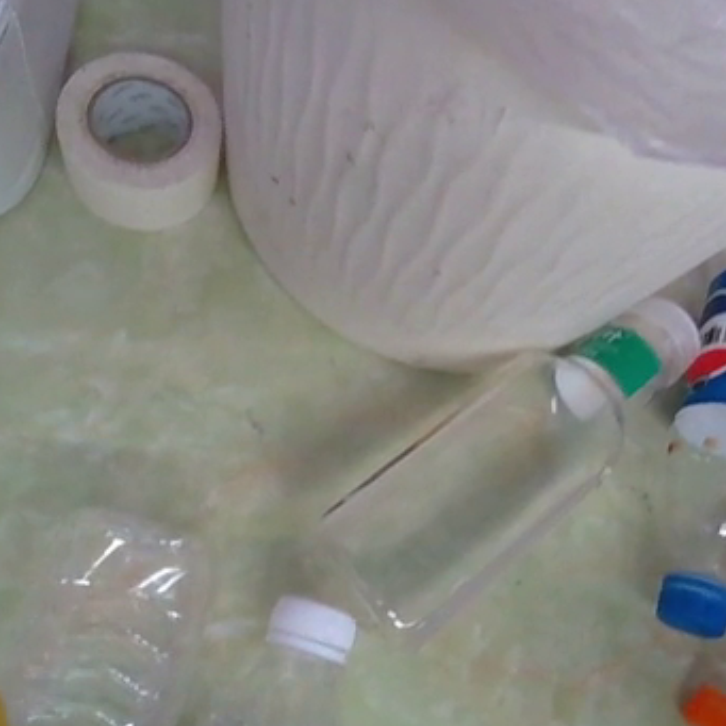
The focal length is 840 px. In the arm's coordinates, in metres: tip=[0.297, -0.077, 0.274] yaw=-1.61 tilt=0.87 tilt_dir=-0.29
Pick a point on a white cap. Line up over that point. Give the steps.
White cap: pixel (303, 624)
Where the gripper would land: (246, 693)
Offset right in the picture ≈ 0.015 m
Offset up in the picture ≈ 0.024 m
Picture right, in the arm's axes = (cos(yaw), sin(yaw)) = (cos(-1.61), sin(-1.61)) = (-0.039, -0.999)
Picture up, in the arm's axes = (-sin(yaw), cos(yaw)) = (0.999, -0.039)
Move = offset right * picture right + offset up * picture up = 0.015 * (-0.039, -0.999) + 0.024 * (0.999, -0.039) = (0.023, -0.016) m
Goal = tip + move = (0.297, -0.077) + (0.023, -0.016) = (0.320, -0.093) m
Distance to move = sqrt(0.023^2 + (-0.016)^2) = 0.028 m
Already lined up (within 0.02 m)? 0.028 >= 0.02, so no
